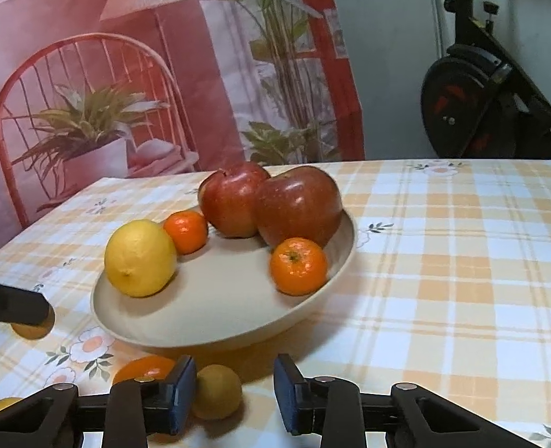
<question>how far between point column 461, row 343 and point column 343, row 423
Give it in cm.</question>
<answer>roughly 13.1 cm</answer>
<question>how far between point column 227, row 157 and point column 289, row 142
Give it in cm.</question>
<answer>roughly 17.2 cm</answer>
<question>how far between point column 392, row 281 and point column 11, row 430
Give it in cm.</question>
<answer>roughly 21.7 cm</answer>
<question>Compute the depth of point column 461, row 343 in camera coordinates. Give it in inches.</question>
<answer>roughly 6.7 in</answer>
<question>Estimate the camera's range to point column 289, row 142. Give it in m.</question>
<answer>roughly 0.945 m</answer>
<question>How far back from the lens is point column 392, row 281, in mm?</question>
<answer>roughly 228 mm</answer>
